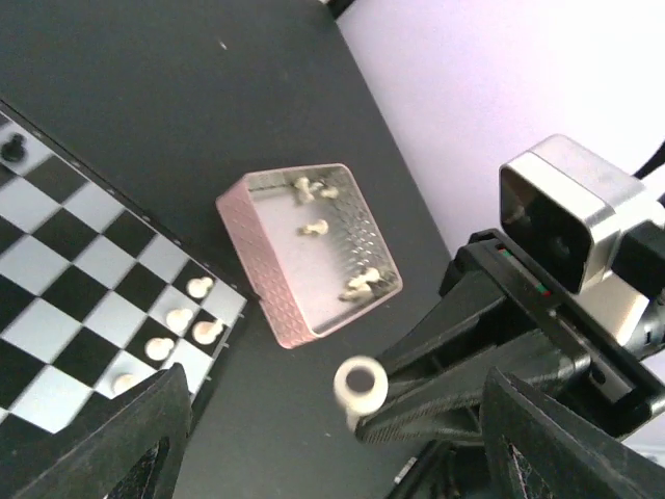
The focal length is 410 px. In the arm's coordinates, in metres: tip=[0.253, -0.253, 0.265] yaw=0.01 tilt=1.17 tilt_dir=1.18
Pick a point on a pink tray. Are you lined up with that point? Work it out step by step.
Pink tray: pixel (298, 274)
Going straight down, the gripper lands at: (67, 458)
Error right in the picture ≈ 0.167 m
Error up in the picture ≈ 0.194 m
Picture right, in the arm's axes = (cos(yaw), sin(yaw)) = (cos(0.01), sin(0.01)) = (1.000, 0.010)
Picture up, in the arm's axes = (-sin(yaw), cos(yaw)) = (-0.010, 1.000)
Move = error right × picture right + error up × picture up = 0.167 × (1.000, 0.010) + 0.194 × (-0.010, 1.000) = (0.165, 0.196) m
Target = tip + move = (0.253, -0.253) + (0.165, 0.196) = (0.418, -0.057) m
Distance to move = √(0.165² + 0.196²) = 0.256 m
Lined up (within 0.02 m)? 0.256 ≥ 0.02, so no
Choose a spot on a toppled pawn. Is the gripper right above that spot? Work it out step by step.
Toppled pawn: pixel (200, 288)
Going straight down, the gripper lands at: (67, 458)
Error right in the picture ≈ 0.053 m
Error up in the picture ≈ 0.131 m
Picture right, in the arm's axes = (cos(yaw), sin(yaw)) = (cos(0.01), sin(0.01)) = (1.000, 0.010)
Picture up, in the arm's axes = (-sin(yaw), cos(yaw)) = (-0.010, 1.000)
Move = error right × picture right + error up × picture up = 0.053 × (1.000, 0.010) + 0.131 × (-0.010, 1.000) = (0.052, 0.132) m
Target = tip + move = (0.253, -0.253) + (0.052, 0.132) = (0.305, -0.121) m
Distance to move = √(0.052² + 0.132²) = 0.142 m
Lined up (within 0.02 m)? 0.142 ≥ 0.02, so no
